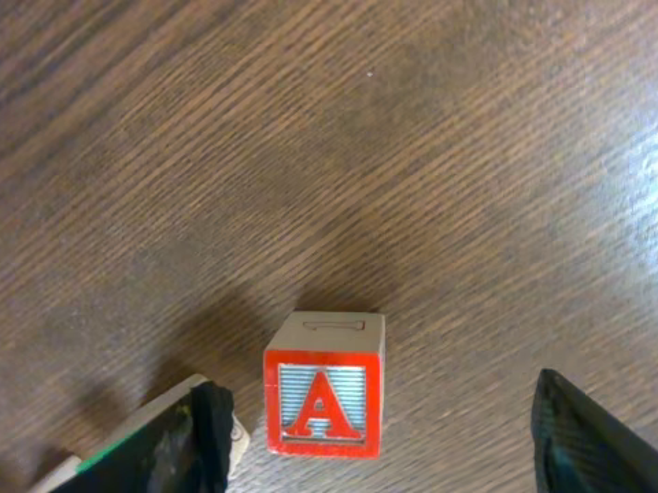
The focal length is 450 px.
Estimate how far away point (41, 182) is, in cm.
14.3
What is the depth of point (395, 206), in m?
0.135
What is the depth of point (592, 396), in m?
0.140
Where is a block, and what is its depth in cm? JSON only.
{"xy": [325, 351], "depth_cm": 11.2}
